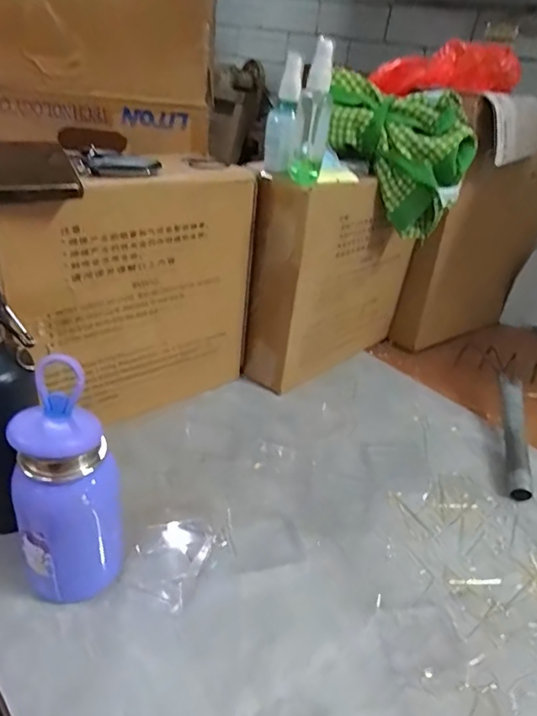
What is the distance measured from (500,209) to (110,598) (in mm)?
838

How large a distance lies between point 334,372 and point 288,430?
159mm

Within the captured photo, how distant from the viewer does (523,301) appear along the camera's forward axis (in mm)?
981

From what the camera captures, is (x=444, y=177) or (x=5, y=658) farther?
(x=444, y=177)

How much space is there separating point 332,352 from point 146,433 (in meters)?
0.30

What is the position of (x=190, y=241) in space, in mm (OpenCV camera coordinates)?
(-86, -129, 567)

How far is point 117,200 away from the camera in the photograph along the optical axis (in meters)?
0.49

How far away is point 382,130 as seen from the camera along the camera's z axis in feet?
2.08

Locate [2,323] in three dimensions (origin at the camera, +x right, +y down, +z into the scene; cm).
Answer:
(-20.6, -2.7, 39.6)

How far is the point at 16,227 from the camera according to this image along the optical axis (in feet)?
1.44

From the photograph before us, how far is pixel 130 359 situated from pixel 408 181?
397 millimetres

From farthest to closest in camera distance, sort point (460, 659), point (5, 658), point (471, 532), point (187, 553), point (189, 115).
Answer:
point (189, 115) > point (471, 532) > point (187, 553) > point (460, 659) > point (5, 658)

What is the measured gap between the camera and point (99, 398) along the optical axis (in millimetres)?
586

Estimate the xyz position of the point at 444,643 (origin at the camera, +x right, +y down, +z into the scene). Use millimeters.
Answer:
(144, 233, 419)

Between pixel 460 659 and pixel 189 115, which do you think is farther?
pixel 189 115

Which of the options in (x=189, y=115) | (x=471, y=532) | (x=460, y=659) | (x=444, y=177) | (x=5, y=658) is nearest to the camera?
(x=5, y=658)

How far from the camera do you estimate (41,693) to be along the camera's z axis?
14.00 inches

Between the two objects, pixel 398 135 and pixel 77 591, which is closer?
pixel 77 591

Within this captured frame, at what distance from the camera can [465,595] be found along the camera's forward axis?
461 mm

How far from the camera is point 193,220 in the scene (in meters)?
0.55

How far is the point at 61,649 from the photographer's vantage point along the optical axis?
0.38 meters

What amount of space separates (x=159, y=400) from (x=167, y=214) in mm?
235

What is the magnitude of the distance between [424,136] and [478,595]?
1.634 feet
